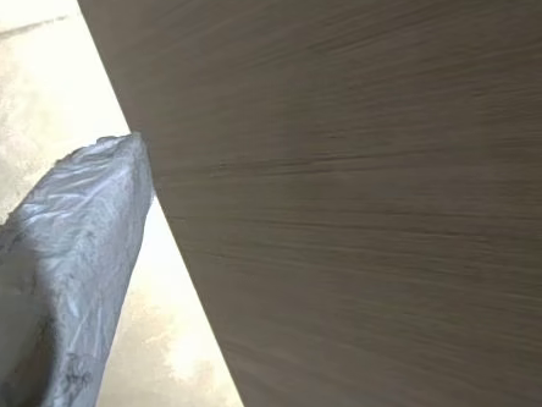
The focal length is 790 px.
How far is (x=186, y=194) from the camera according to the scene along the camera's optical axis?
0.281 meters

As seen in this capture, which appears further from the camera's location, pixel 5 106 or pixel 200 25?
pixel 5 106

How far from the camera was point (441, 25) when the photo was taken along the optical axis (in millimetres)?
138

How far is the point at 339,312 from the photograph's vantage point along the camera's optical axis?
0.221m

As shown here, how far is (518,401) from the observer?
6.54 inches

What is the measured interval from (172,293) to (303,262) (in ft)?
1.115

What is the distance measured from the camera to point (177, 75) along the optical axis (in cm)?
24.6

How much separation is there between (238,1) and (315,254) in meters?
0.070

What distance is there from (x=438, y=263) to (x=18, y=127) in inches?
15.55

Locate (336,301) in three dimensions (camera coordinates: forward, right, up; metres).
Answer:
(0.219, 0.019, -0.027)

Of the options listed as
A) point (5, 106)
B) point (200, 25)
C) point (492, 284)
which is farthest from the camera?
point (5, 106)

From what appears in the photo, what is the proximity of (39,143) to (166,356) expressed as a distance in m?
0.162

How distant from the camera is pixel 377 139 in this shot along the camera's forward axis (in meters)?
0.169

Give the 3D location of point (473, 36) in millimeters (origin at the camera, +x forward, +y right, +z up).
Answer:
(132, 35, 29)

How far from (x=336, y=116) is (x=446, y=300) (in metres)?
0.048

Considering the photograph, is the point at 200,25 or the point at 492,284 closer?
the point at 492,284

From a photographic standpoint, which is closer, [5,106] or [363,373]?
[363,373]

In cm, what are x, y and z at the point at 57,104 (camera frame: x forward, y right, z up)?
(52.1, -13.1, 6.2)

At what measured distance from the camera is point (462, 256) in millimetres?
161

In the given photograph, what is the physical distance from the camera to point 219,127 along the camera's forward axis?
0.237 meters

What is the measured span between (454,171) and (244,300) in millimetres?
143

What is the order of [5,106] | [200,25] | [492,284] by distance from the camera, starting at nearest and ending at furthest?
[492,284], [200,25], [5,106]

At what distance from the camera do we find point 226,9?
0.204 metres
